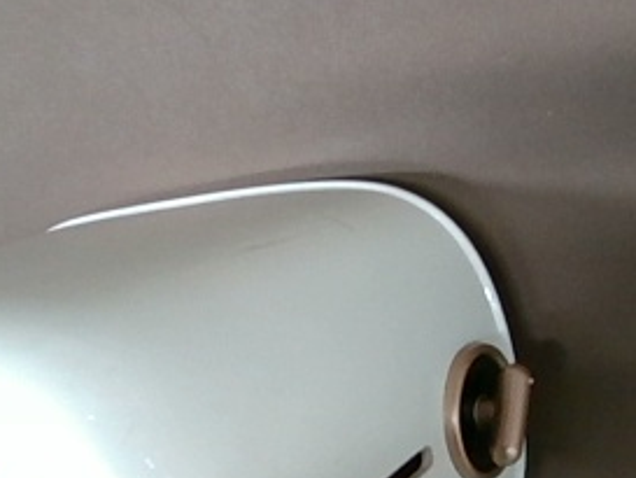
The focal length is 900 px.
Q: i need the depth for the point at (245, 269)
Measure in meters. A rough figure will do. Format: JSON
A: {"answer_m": 0.23}
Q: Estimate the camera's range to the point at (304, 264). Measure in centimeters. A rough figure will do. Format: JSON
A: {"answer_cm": 23}
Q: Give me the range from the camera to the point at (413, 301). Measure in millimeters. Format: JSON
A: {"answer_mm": 245}
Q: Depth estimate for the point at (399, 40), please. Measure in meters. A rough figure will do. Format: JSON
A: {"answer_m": 0.29}
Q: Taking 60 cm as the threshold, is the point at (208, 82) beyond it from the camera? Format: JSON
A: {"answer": false}
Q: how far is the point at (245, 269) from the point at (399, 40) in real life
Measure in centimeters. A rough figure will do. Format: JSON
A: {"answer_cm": 10}
